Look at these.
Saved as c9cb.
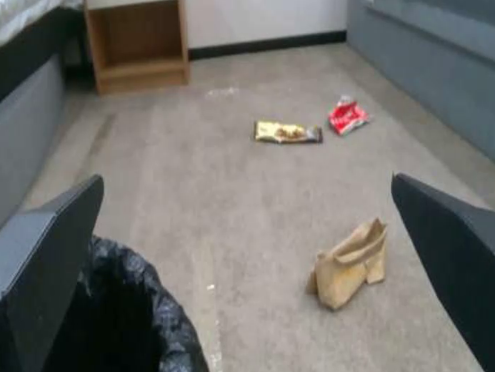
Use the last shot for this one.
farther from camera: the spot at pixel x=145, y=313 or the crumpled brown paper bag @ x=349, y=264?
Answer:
the crumpled brown paper bag @ x=349, y=264
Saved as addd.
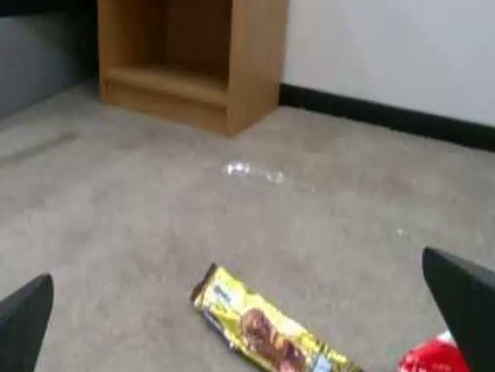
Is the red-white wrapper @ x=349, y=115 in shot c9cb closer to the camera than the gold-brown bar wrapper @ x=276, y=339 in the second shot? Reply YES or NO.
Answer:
NO
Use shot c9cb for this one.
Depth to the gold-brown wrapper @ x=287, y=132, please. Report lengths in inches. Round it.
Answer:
42 inches
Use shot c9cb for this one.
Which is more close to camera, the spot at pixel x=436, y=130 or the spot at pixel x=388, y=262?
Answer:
the spot at pixel x=388, y=262
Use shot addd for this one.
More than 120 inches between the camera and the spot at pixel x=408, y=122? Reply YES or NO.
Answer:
NO
